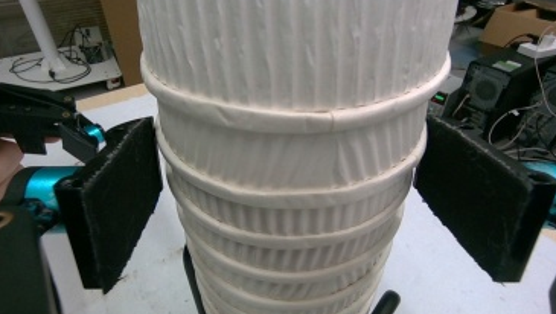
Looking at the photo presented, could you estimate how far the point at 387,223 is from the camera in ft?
0.275

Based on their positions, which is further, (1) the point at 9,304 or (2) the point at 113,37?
(2) the point at 113,37

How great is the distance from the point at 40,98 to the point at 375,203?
0.268 metres

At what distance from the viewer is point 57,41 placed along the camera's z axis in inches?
81.00

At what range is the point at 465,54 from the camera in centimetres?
233.8

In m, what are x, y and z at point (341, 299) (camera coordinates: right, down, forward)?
(0.017, 0.039, 0.092)

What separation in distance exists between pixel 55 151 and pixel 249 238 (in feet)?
1.449

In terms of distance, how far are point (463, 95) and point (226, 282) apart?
1612mm

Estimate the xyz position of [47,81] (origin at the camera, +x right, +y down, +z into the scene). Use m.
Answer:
(-1.304, -0.428, 1.797)

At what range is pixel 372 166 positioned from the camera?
0.216 feet

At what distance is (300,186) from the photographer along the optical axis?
6.4 cm

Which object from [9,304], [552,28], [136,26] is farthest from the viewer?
[552,28]

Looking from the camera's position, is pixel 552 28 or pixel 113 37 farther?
pixel 552 28

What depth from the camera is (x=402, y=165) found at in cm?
7.1

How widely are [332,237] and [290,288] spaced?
0.022 m

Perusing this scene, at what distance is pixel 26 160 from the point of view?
39.7cm

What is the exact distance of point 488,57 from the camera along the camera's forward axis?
4.583 ft

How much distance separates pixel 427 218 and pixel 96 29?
2326 millimetres

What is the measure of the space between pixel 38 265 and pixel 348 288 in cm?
7.2

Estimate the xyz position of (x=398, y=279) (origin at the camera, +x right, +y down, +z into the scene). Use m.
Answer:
(0.100, 0.103, 0.282)

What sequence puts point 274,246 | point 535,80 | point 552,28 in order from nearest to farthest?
point 274,246 → point 535,80 → point 552,28

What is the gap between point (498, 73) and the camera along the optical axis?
51.52 inches

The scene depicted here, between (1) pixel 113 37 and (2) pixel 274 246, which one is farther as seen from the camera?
(1) pixel 113 37
